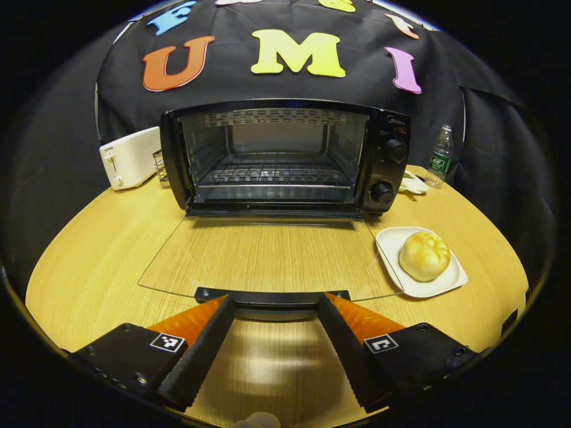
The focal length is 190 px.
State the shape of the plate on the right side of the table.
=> The plate is roughly square with rounded corners.
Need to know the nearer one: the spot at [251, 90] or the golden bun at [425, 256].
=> The closer one is the golden bun at [425, 256].
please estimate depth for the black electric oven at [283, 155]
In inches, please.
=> Approximately 15.6 inches.
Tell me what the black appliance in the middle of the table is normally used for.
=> It is normally used for baking, toasting or heating food.
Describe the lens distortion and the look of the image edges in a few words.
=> Strong fisheye curvature with dark corners.
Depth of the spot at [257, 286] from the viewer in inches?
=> Approximately 7.0 inches.
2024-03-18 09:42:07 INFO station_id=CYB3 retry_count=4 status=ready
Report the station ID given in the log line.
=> The station ID is CYB3.
